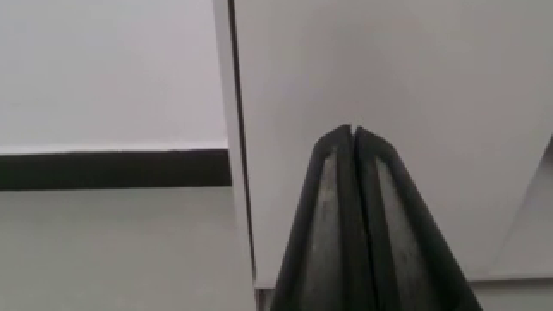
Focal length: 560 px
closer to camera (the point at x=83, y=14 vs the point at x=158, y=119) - The point at x=83, y=14.
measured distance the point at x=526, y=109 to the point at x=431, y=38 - 0.111 m.
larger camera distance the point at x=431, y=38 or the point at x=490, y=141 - The point at x=490, y=141.
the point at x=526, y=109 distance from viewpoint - 0.430 m.
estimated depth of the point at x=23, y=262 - 0.789 m.
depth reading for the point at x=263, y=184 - 0.477 m.
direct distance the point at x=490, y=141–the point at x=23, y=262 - 0.651 m.
